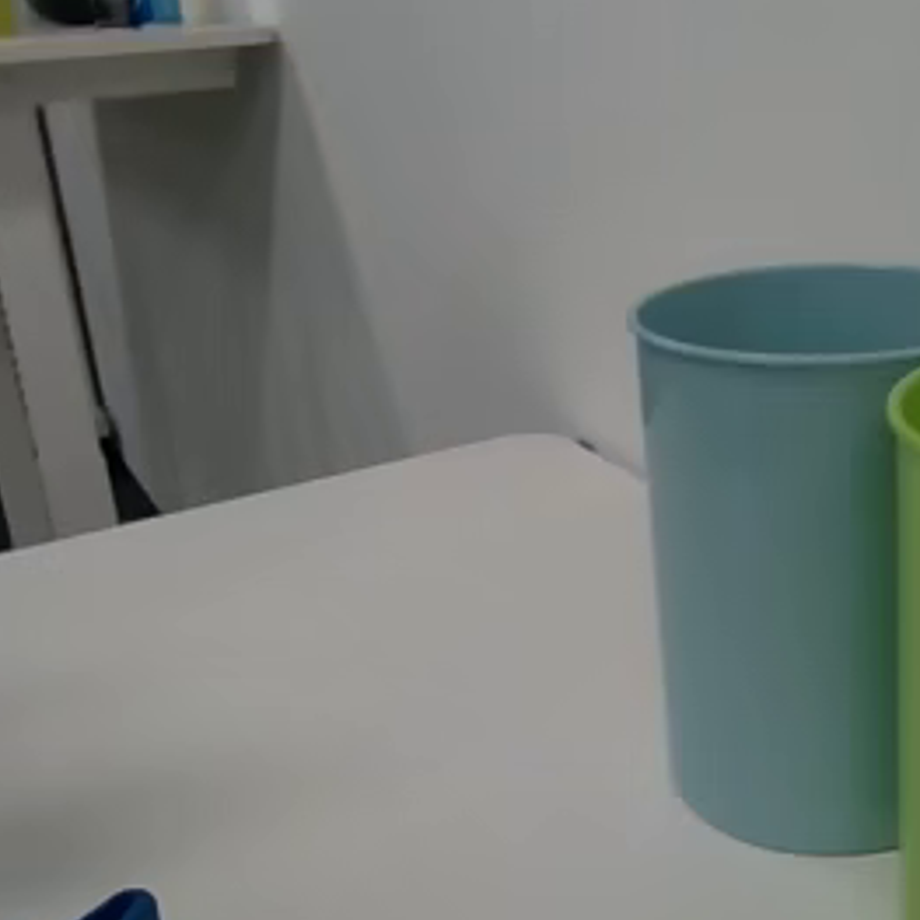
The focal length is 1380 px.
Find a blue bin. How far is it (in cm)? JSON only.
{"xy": [767, 428], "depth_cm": 51.0}
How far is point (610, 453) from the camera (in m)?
1.080
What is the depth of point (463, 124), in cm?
116.5
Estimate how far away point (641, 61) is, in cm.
91.0
